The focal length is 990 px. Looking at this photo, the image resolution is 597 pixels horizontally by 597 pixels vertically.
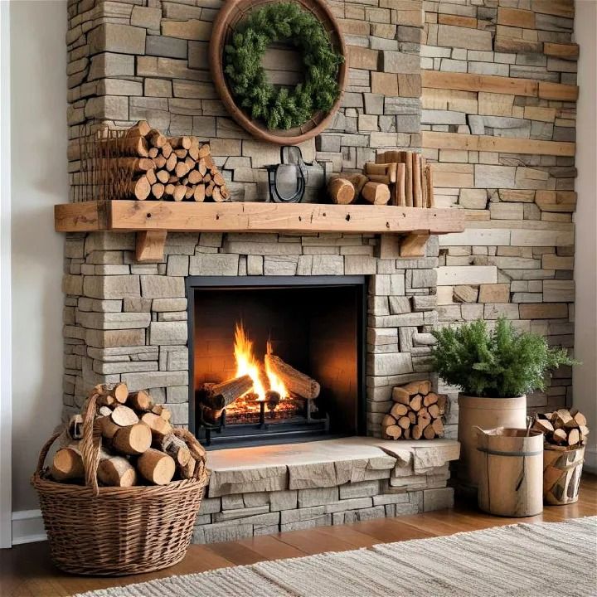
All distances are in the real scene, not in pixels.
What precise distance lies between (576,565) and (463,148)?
231cm

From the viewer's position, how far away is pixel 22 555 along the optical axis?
3.85 m

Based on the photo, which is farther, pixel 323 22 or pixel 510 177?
pixel 510 177

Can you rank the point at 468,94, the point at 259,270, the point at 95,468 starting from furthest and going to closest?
the point at 468,94, the point at 259,270, the point at 95,468

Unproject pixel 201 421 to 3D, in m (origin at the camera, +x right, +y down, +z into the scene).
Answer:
(-0.44, 0.56, 4.51)

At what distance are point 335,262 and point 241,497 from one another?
115cm

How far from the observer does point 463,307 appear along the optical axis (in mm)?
5168

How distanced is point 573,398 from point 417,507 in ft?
4.82

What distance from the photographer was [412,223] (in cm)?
444

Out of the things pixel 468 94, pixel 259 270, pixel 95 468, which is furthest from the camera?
pixel 468 94

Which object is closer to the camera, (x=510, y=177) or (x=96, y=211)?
(x=96, y=211)

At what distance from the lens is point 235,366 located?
4.80 meters

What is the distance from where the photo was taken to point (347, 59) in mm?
4434

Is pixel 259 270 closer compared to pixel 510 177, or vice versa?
pixel 259 270

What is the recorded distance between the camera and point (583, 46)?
17.8ft

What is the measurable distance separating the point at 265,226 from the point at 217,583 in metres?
1.44

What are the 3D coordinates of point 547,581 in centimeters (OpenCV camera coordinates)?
(87, 99, 349)

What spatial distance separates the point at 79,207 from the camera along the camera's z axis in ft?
13.0

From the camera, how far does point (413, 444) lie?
14.8ft

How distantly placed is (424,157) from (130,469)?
7.65 feet

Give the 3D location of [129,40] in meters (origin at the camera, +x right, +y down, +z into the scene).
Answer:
(-0.68, -1.05, 4.03)

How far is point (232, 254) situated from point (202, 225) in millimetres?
339

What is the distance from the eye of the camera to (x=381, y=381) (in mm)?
4637
